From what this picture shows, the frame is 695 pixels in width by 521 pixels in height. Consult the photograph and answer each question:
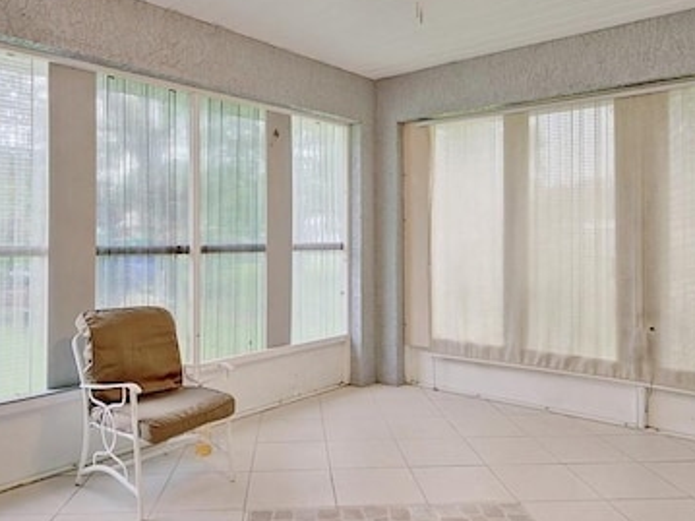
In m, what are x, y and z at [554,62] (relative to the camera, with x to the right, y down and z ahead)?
(1.44, -1.40, 3.88)

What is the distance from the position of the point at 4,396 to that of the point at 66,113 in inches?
59.1

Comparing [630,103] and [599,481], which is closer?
[599,481]

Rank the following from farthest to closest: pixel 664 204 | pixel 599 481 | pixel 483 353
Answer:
pixel 483 353, pixel 664 204, pixel 599 481

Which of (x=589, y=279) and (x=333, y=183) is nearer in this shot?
(x=589, y=279)

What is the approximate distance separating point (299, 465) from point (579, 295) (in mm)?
2286

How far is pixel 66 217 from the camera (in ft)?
9.50

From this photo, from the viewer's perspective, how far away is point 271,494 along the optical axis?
2812 mm

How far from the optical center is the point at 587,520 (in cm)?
265

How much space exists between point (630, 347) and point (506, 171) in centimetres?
150

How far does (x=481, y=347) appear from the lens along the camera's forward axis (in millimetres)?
4508

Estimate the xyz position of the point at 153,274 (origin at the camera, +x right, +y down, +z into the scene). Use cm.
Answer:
(-120, 8, 336)

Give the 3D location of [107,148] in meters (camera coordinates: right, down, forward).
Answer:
(-1.38, -0.65, 3.06)

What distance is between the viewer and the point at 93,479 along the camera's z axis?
2.93 meters

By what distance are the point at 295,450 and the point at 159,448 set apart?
31.2 inches

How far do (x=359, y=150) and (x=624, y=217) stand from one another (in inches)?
82.7

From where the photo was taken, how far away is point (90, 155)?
9.75 feet

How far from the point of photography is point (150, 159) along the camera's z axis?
328 cm

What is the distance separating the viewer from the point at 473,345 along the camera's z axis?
4.54 m

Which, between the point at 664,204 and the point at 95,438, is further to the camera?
the point at 664,204

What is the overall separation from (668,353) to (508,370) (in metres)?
1.13

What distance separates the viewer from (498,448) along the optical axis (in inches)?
138

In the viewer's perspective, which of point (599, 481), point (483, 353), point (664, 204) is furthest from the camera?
point (483, 353)
